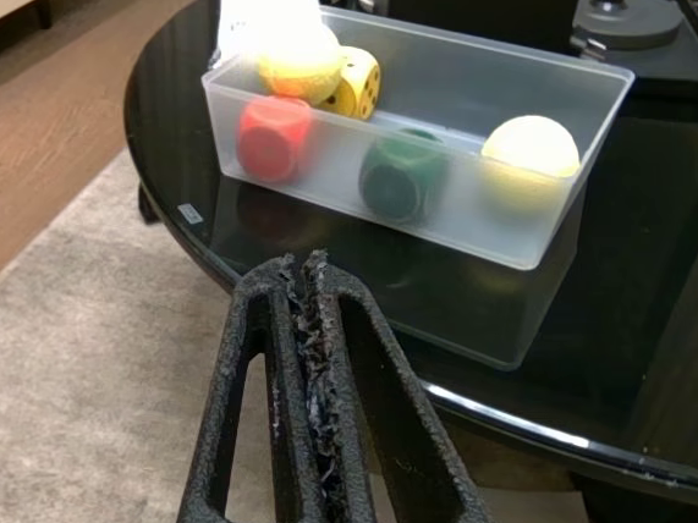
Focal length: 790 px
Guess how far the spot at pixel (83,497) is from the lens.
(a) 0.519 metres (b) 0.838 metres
b

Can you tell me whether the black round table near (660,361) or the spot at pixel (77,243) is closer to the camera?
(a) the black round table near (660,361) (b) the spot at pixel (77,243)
a

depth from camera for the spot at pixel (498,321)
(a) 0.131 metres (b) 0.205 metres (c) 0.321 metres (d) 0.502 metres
d

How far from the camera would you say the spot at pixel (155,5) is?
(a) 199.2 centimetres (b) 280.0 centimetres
a

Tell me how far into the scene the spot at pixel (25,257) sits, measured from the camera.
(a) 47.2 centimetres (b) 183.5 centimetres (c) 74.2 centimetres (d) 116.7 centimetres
d

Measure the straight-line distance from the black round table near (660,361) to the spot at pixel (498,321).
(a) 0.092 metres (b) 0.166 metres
a

